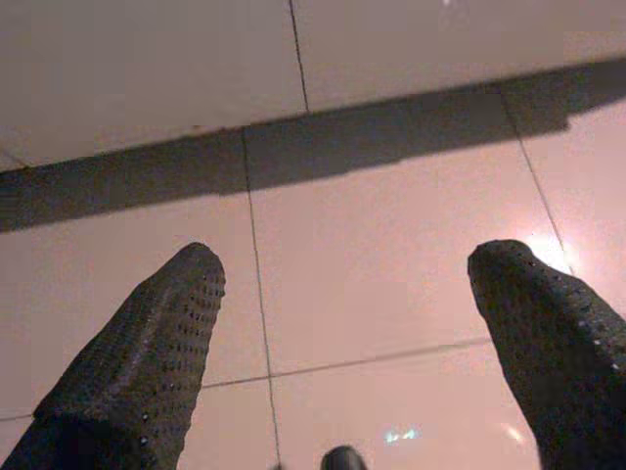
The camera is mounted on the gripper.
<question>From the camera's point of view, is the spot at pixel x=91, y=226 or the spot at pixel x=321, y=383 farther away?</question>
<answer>spot at pixel x=91, y=226</answer>
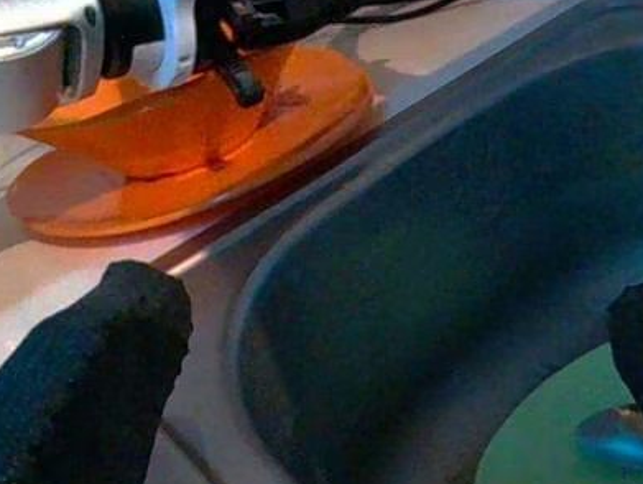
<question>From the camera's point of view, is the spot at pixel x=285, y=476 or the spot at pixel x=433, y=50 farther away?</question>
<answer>spot at pixel x=433, y=50</answer>
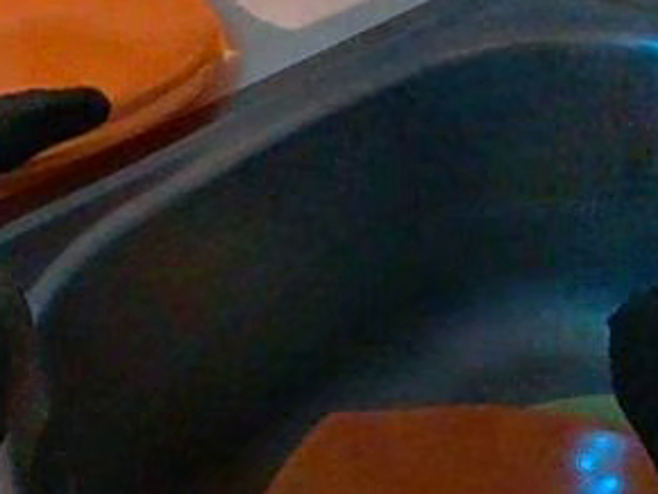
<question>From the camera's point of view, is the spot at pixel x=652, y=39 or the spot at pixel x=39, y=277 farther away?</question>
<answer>spot at pixel x=652, y=39</answer>
